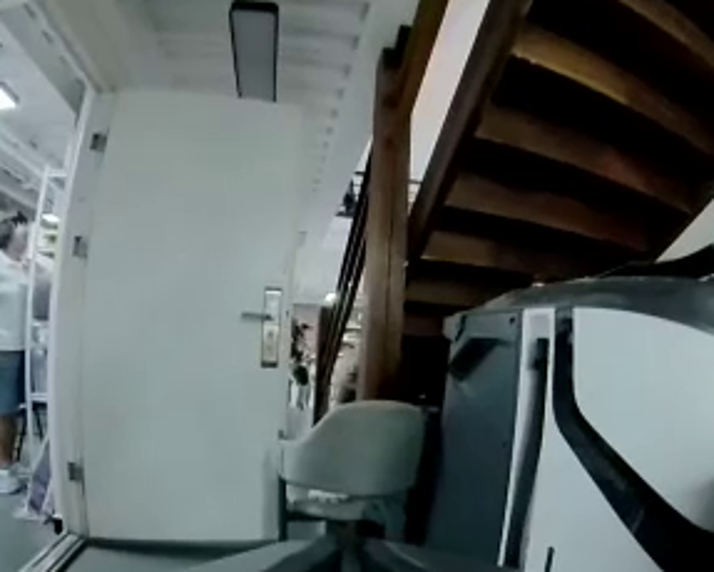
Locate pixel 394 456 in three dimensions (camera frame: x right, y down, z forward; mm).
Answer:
(100, 448, 919)

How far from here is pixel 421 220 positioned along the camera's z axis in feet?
4.837

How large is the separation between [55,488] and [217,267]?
1.203 meters

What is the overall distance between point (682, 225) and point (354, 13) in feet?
6.218

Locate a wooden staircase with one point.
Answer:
(663, 36)

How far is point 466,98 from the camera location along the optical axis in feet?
3.783

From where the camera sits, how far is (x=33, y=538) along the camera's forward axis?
42.57 inches

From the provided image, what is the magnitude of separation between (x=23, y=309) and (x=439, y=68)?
237.4 cm

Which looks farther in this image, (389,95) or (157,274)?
(389,95)

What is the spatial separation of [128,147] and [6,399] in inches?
56.80

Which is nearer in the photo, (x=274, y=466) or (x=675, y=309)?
(x=675, y=309)

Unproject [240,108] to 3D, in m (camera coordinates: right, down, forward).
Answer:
(-0.513, -0.807, 1.616)

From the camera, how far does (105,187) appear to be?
4.655ft

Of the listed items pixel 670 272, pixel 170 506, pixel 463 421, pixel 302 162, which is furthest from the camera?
pixel 302 162

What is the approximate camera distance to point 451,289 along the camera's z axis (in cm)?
183.0

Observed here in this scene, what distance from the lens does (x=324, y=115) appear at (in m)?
2.711

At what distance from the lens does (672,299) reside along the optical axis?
488 mm

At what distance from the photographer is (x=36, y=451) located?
61.49 inches
